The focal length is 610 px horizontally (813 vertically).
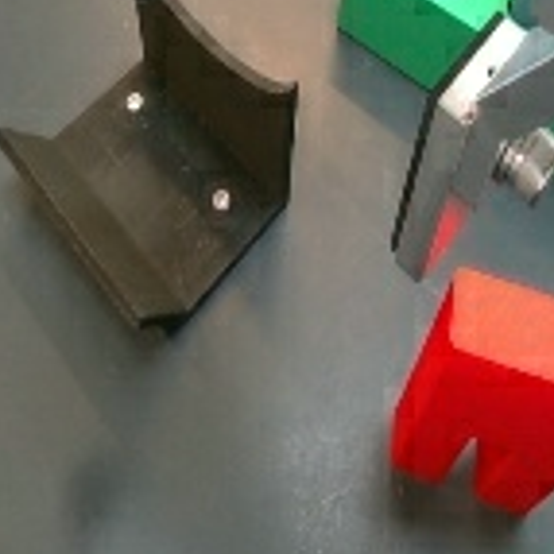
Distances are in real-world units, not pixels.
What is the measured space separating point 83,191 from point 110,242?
0.035m

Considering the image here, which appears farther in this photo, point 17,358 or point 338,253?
point 338,253

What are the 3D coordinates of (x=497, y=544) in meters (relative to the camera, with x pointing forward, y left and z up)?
(0.282, -0.098, -0.089)

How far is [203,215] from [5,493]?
0.463 feet

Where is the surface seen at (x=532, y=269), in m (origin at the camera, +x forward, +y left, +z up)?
(0.335, -0.139, 0.004)

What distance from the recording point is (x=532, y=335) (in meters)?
0.208

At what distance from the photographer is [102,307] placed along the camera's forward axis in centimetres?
31.4

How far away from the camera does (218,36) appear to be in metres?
0.391

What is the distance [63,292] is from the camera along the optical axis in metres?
0.317

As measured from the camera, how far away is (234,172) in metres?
0.342

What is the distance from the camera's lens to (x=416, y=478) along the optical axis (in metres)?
0.291

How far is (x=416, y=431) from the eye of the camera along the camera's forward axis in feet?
0.844

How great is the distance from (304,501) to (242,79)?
0.154 metres

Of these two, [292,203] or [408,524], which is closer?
[408,524]

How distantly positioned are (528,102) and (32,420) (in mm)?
259

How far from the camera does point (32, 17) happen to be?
39.1cm

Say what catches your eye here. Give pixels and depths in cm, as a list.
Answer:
- dark fixture (156, 191): 33.5 cm

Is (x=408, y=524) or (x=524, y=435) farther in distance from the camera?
(x=408, y=524)
